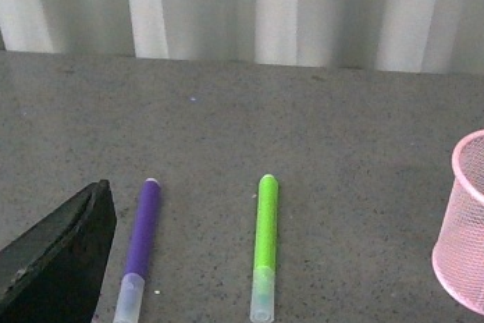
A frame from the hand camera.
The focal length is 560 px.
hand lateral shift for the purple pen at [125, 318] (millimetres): 110 to the left
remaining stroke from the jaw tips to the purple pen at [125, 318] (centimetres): 15.7
